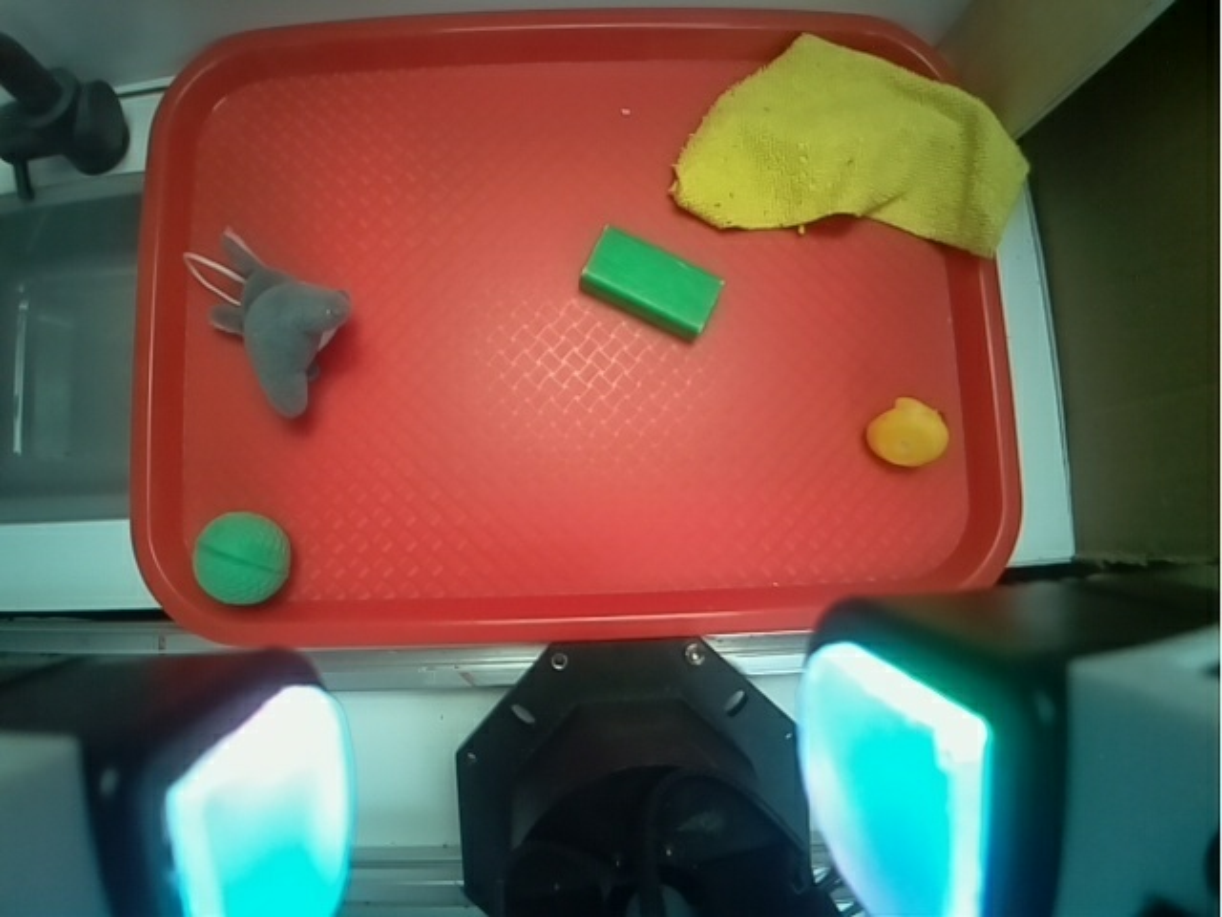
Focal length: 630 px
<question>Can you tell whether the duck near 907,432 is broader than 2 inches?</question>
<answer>no</answer>
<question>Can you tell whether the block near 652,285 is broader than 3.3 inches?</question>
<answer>no</answer>
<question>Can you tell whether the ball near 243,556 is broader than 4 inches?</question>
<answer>no</answer>
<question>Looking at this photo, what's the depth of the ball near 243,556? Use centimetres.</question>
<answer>about 27.2 centimetres</answer>
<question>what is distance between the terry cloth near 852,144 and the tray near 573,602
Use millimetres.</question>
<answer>about 260 millimetres</answer>
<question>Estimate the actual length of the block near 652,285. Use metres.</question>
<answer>about 0.063 metres</answer>
